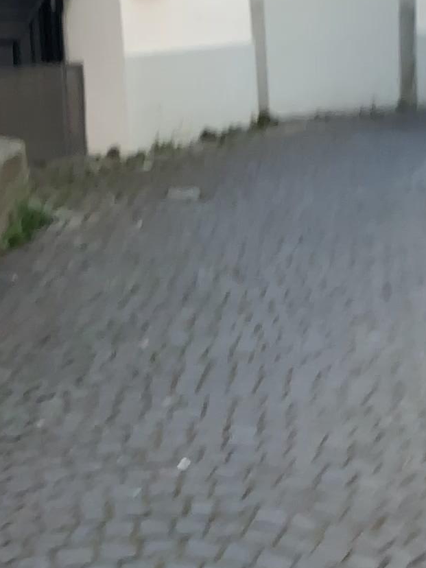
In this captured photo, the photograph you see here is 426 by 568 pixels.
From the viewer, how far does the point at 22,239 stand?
16.3ft

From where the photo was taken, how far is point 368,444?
2928 mm

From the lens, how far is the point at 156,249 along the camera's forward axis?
4.77m

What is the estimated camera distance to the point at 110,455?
2.89 m

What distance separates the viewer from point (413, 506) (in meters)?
2.62

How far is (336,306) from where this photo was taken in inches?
158
